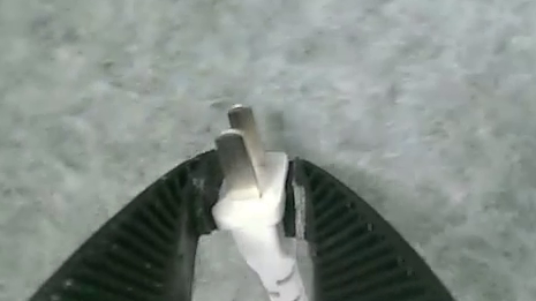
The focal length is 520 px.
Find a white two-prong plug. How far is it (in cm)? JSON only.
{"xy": [255, 222], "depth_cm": 11.4}
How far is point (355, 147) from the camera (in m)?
0.13
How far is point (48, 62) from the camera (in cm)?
14.3
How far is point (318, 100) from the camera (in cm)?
12.9
